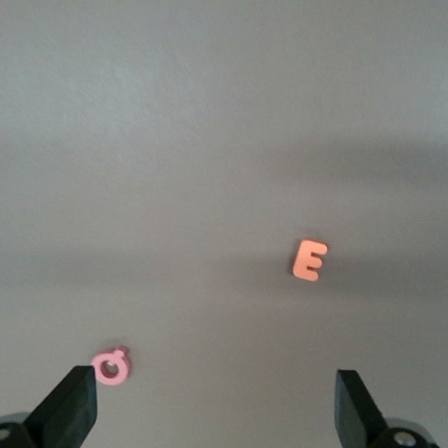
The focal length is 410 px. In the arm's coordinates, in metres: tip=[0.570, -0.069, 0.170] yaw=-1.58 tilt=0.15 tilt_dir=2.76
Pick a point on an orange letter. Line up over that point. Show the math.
Orange letter: at (308, 260)
Going straight down, the gripper lands at: (240, 262)
Offset right in the picture ≈ 0.054 m
Offset up in the picture ≈ 0.004 m
Picture right, in the arm's axes = (cos(yaw), sin(yaw)) = (cos(-1.58), sin(-1.58)) = (-0.009, -1.000)
Picture up, in the arm's axes = (-sin(yaw), cos(yaw)) = (1.000, -0.009)
Move = offset right * picture right + offset up * picture up = 0.054 * (-0.009, -1.000) + 0.004 * (1.000, -0.009) = (0.004, -0.054) m
New position = tip + move = (0.570, -0.069) + (0.004, -0.054) = (0.574, -0.123) m
Distance to move = sqrt(0.004^2 + (-0.054)^2) = 0.054 m
Lined up already (within 0.02 m)? 0.054 >= 0.02, so no
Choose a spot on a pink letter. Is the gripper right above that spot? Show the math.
Pink letter: at (112, 367)
Going straight down, the gripper lands at: (240, 262)
Offset right in the picture ≈ -0.120 m
Offset up in the picture ≈ -0.100 m
Picture right, in the arm's axes = (cos(yaw), sin(yaw)) = (cos(-1.58), sin(-1.58)) = (-0.009, -1.000)
Picture up, in the arm's axes = (-sin(yaw), cos(yaw)) = (1.000, -0.009)
Move = offset right * picture right + offset up * picture up = -0.120 * (-0.009, -1.000) + (-0.100) * (1.000, -0.009) = (-0.099, 0.121) m
New position = tip + move = (0.570, -0.069) + (-0.099, 0.121) = (0.471, 0.052) m
Distance to move = sqrt((-0.099)^2 + 0.121^2) = 0.156 m
Lined up (within 0.02 m)? 0.156 >= 0.02, so no
